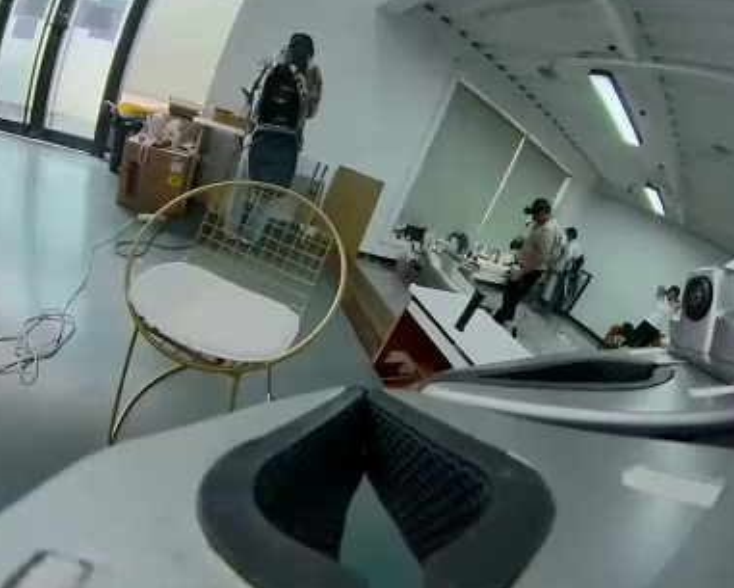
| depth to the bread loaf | Not in frame |
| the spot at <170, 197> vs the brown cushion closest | No brown cushion in view |
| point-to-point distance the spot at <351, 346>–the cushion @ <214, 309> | 0.95m |
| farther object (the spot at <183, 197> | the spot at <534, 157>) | The spot at <534, 157> |
